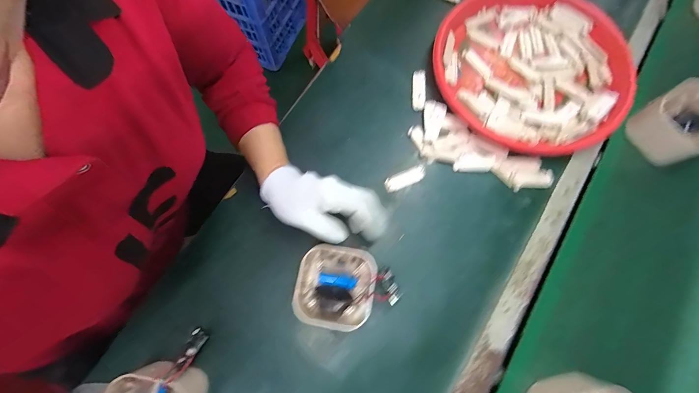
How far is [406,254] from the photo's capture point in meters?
0.410

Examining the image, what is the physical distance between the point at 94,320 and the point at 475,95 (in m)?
0.530

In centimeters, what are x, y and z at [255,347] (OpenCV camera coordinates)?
(-12.1, 19.5, 39.0)

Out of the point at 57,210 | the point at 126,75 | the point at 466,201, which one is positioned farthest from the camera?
the point at 466,201

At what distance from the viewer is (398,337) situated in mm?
394

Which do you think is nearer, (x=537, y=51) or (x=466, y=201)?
(x=466, y=201)

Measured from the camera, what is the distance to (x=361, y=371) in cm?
38.8

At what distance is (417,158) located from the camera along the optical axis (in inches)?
17.80

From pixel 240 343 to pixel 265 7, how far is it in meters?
1.197

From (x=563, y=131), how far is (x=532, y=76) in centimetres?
10.0

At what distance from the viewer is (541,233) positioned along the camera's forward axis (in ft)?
1.385

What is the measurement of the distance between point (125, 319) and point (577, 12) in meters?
0.826

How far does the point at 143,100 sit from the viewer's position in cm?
22.9

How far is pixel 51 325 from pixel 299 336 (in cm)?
25.7

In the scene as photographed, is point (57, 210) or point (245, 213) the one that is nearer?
point (57, 210)

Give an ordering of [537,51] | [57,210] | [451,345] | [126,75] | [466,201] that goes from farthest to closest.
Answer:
1. [537,51]
2. [466,201]
3. [451,345]
4. [126,75]
5. [57,210]

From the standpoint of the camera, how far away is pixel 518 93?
46.6 cm

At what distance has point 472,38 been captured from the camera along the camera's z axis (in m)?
0.516

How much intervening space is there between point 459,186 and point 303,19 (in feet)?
4.406

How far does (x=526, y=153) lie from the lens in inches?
17.49

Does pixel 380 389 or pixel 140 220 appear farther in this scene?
pixel 380 389

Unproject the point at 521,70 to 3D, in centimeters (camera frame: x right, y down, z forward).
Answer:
(27.7, -20.2, 48.5)

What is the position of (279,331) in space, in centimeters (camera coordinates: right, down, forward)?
(-9.2, 17.8, 39.9)
